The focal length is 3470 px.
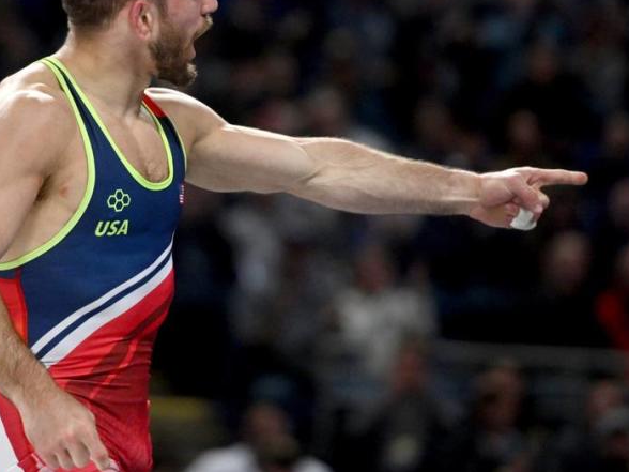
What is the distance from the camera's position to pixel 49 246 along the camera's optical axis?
9.76 meters

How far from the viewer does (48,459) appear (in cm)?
882

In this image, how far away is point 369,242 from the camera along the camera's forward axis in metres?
25.2

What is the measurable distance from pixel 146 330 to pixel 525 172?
166cm

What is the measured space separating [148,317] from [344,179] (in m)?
1.53

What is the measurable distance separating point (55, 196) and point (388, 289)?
14199 millimetres

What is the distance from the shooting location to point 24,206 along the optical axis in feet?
30.6

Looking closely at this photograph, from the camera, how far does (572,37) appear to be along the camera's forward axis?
31057 millimetres

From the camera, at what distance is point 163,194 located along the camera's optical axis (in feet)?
33.6

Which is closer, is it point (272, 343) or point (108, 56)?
point (108, 56)

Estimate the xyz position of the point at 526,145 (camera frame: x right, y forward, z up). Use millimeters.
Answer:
(1672, 27346, 716)

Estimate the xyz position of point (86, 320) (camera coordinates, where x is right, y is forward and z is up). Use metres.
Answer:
(-0.66, 9.99, -0.24)

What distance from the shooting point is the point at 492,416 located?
21.3 m

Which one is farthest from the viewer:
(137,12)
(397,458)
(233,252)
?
(233,252)

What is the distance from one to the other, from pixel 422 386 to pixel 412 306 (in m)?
2.52

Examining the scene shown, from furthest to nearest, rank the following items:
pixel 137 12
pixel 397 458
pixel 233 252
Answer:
pixel 233 252
pixel 397 458
pixel 137 12

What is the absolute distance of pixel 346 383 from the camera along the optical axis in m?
23.4

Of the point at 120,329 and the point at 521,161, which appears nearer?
the point at 120,329

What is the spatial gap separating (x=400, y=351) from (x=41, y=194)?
40.3 ft

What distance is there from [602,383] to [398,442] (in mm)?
1771

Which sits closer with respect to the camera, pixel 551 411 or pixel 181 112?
pixel 181 112

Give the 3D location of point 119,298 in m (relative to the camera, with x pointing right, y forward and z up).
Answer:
(-0.57, 10.07, -0.18)

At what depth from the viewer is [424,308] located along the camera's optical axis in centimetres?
2415
